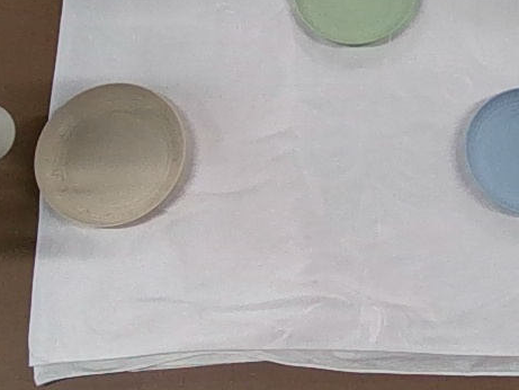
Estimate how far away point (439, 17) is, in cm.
120.0
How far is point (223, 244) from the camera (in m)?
1.072
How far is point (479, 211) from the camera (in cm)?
108.1
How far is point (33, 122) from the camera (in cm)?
115.2
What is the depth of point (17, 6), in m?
1.233
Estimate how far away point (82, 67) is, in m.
1.178
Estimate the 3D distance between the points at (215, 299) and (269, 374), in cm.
13.1
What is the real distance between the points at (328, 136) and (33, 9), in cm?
55.7
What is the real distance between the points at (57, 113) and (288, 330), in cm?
49.5
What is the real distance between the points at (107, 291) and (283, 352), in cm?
27.2
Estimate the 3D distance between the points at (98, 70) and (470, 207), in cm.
63.3
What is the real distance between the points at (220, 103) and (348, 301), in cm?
37.3
